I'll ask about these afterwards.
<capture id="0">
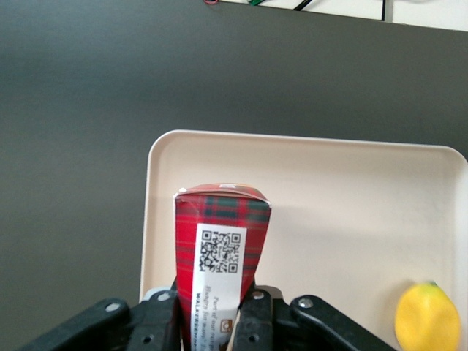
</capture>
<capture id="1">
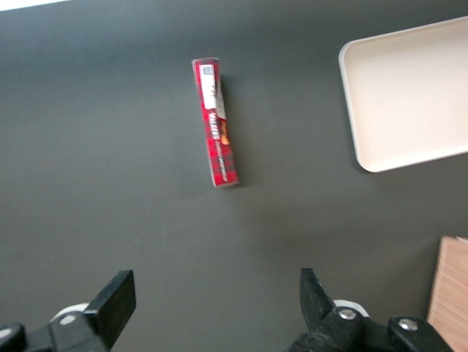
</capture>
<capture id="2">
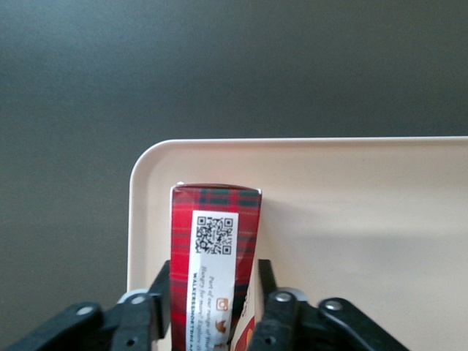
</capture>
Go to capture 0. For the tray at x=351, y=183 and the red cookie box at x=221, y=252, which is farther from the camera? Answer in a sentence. The tray is deeper.
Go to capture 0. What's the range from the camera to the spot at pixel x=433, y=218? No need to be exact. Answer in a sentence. It's about 343 mm away.
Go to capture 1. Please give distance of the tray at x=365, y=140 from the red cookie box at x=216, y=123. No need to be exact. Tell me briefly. Just about 315 mm.
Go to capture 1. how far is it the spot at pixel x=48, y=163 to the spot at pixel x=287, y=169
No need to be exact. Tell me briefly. About 485 mm, straight-line.
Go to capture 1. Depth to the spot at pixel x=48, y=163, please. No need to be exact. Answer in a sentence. It's about 569 mm away.
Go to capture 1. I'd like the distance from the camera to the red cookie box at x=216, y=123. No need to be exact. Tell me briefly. 495 mm.
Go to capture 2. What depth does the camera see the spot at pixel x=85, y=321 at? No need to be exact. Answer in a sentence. The depth is 101 mm.
